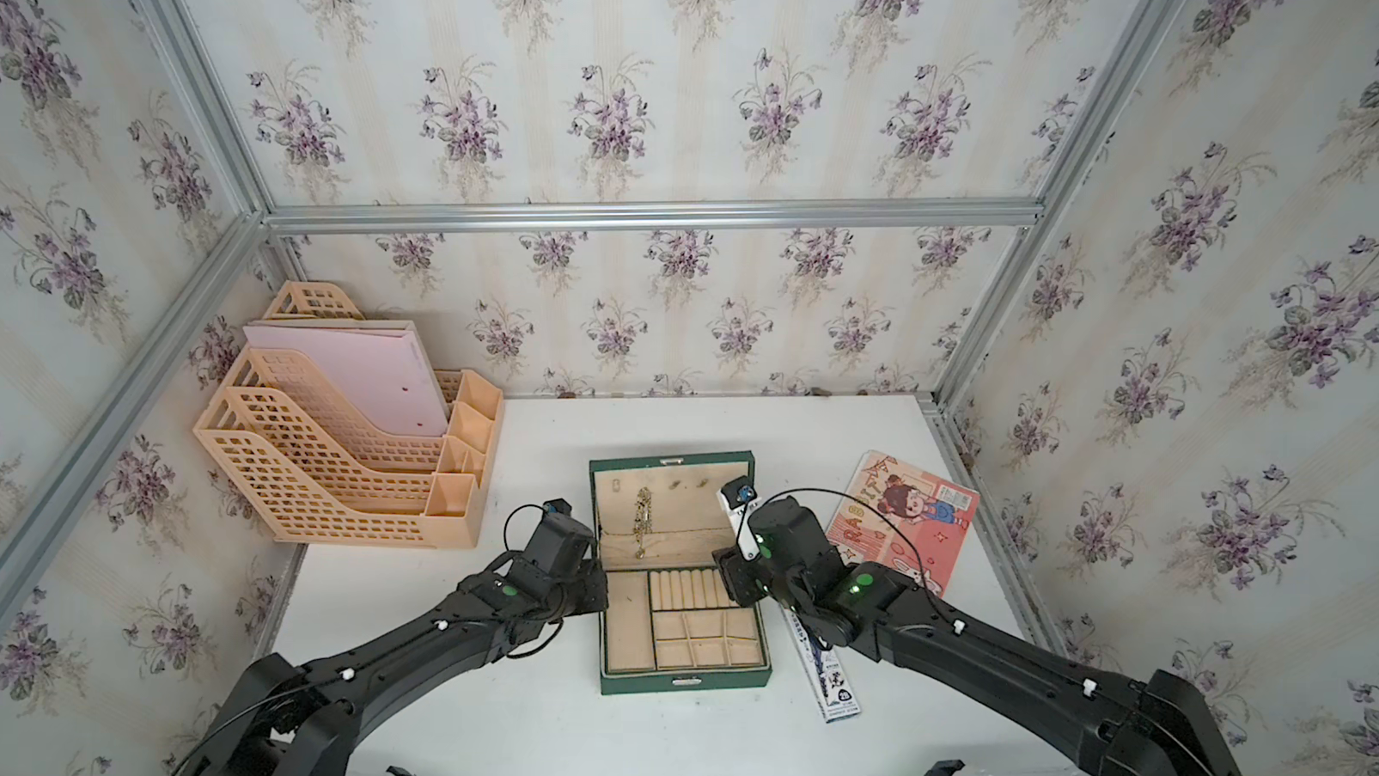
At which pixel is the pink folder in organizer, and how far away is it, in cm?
(391, 386), 97.0 cm
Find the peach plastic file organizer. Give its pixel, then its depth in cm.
(310, 479), 87.6 cm
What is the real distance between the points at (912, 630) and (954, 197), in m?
0.754
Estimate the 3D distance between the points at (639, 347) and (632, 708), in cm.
64.4
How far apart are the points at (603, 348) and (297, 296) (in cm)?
52.5
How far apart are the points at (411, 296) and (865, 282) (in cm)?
79.8
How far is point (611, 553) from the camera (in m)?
0.938
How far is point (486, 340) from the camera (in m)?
1.178
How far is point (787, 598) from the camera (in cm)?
65.6
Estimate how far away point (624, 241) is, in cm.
103.5
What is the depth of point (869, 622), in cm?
55.8
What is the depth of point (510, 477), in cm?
111.3
